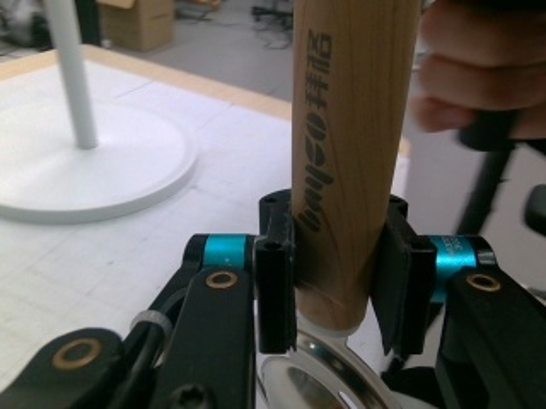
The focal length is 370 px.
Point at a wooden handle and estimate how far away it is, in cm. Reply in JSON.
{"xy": [355, 34], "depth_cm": 6.9}
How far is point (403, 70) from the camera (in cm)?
7.3
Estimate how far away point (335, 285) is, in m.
0.094
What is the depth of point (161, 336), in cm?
6.6
